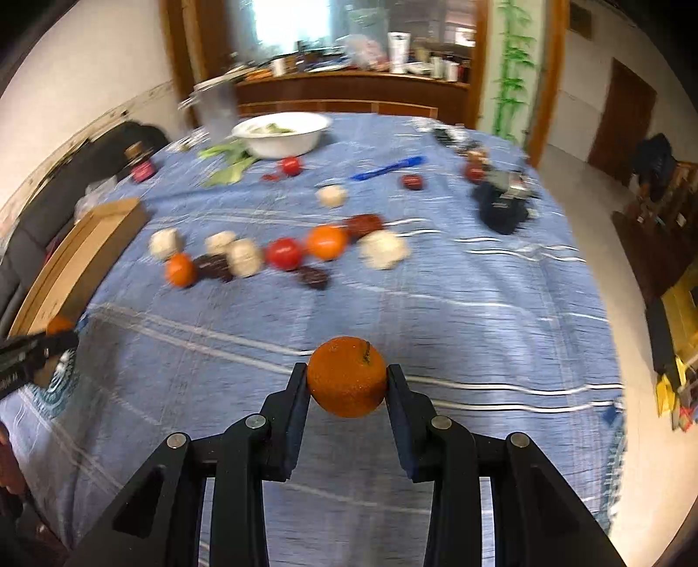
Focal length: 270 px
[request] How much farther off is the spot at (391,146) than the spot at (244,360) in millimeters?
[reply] Approx. 202mm.
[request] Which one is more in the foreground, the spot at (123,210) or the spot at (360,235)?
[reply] The spot at (360,235).
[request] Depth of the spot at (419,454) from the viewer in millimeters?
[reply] Approx. 64mm.
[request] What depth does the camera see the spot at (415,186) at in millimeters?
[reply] Approx. 299mm.
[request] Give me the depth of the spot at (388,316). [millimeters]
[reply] Approx. 201mm.
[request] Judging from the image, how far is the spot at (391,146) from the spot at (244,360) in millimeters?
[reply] Approx. 392mm.
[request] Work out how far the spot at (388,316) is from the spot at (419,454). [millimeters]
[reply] Approx. 141mm.
